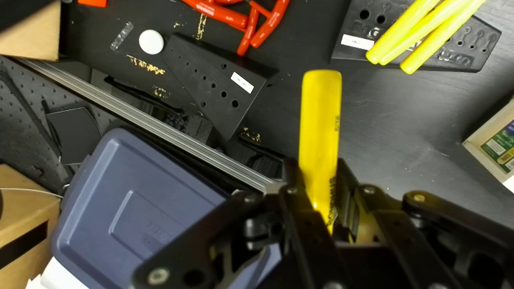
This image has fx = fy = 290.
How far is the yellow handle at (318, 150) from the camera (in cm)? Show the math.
True size ~ 1.9 cm
Endpoints: (299, 149), (337, 152)
Size in the image = sqrt((337 - 299)**2 + (152 - 149)**2) = 38 px
Depth = focal length * true size / size in the image = 290 * 1.9 / 38 = 14.5 cm
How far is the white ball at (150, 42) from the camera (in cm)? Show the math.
True size ~ 4.0 cm
Endpoints: (143, 50), (159, 33)
Size in the image = sqrt((159 - 143)**2 + (50 - 33)**2) = 23 px
Depth = focal length * true size / size in the image = 290 * 4.0 / 23 = 50.4 cm
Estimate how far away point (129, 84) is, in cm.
57.6
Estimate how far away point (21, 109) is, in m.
0.57
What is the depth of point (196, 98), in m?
0.50
